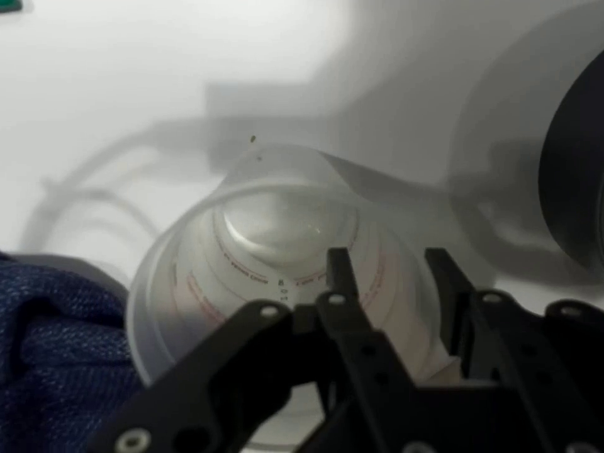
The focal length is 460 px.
Prompt: Depth to the cup located at (279,233), please. Don't guess: give "can't see it" if it isn't shown.
Response: 22.2 centimeters.

